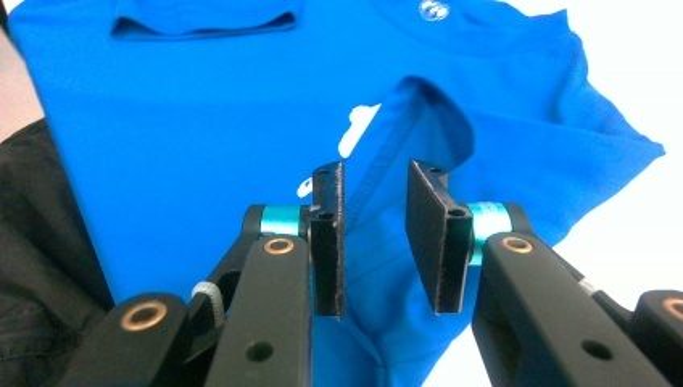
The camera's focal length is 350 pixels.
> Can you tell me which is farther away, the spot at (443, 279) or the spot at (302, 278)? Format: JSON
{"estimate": "spot at (443, 279)"}
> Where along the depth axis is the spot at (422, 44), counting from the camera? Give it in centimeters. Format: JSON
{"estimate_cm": 19.3}
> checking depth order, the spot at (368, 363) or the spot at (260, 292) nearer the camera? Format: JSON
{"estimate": "spot at (260, 292)"}
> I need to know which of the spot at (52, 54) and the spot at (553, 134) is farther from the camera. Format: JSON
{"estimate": "spot at (52, 54)"}
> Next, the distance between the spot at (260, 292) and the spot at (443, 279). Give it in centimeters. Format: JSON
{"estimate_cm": 4.5}
